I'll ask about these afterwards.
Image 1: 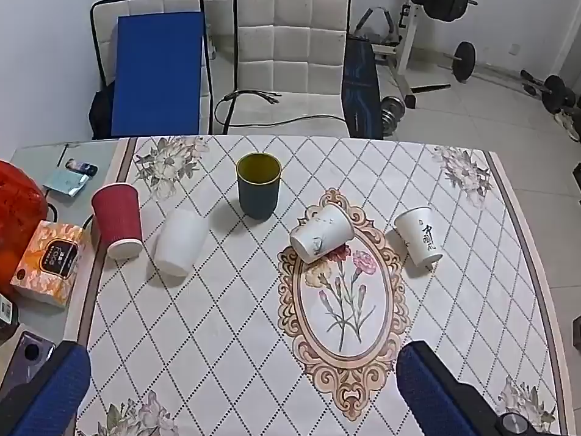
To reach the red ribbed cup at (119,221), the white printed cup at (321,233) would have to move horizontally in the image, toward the left.
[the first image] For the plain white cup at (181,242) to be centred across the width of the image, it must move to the right.
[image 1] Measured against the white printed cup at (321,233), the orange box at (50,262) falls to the left in the image.
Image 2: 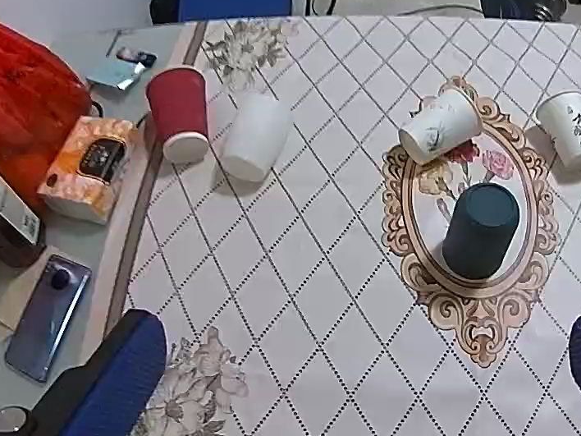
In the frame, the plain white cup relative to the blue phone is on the right.
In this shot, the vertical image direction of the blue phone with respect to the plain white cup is down.
